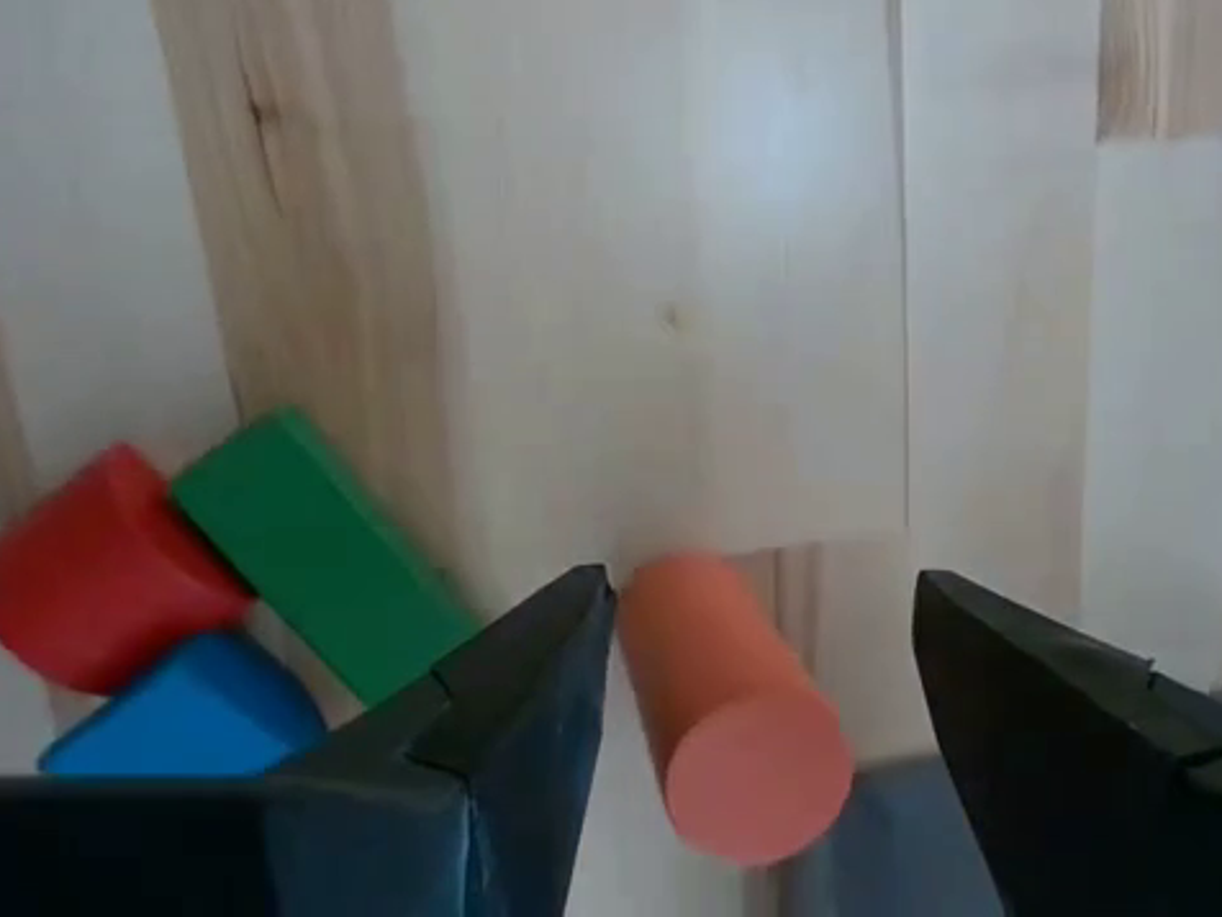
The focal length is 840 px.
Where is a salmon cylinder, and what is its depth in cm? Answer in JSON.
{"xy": [730, 707], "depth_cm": 12.1}
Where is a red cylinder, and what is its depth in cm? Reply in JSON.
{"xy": [86, 571], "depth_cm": 13.6}
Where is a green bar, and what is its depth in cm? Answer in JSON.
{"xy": [329, 558], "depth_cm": 14.9}
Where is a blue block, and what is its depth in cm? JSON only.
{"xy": [188, 720], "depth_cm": 14.0}
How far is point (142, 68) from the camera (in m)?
0.139
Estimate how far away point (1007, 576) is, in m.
0.194
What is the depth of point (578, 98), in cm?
15.4
